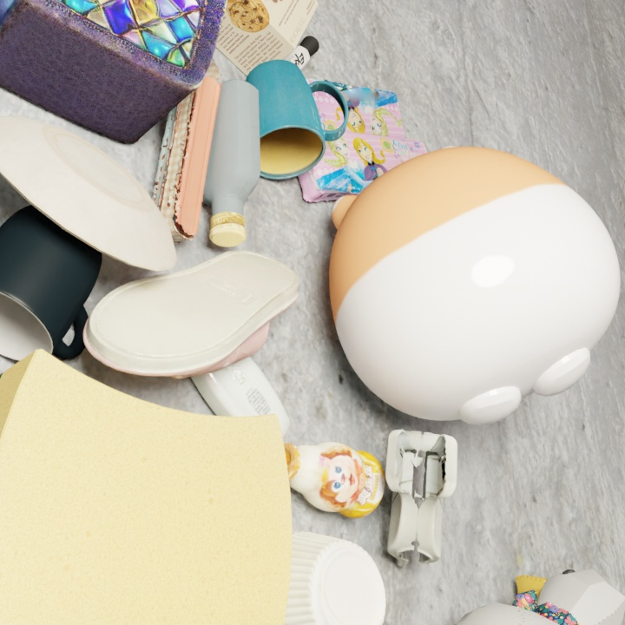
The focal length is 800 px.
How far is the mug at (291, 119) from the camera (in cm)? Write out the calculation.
Edges: (283, 59), (283, 180)
True size ~ 12.7 cm
Size in the image = 180 - 59 = 121 px
Depth = focal length * true size / size in the image = 800 * 12.7 / 121 = 84.0 cm
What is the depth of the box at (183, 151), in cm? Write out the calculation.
Edges: (211, 62), (183, 241)
True size ~ 17.0 cm
Size in the image = sqrt((211 - 183)**2 + (241 - 62)**2) = 181 px
Depth = focal length * true size / size in the image = 800 * 17.0 / 181 = 75.1 cm
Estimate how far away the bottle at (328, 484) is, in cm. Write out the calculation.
Edges: (288, 476), (383, 476)
True size ~ 8.7 cm
Size in the image = 383 - 288 = 95 px
Depth = focal length * true size / size in the image = 800 * 8.7 / 95 = 73.3 cm
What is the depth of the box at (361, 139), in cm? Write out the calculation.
Edges: (394, 93), (306, 201)
True size ~ 16.7 cm
Size in the image = sqrt((394 - 306)**2 + (201 - 93)**2) = 139 px
Depth = focal length * true size / size in the image = 800 * 16.7 / 139 = 96.1 cm
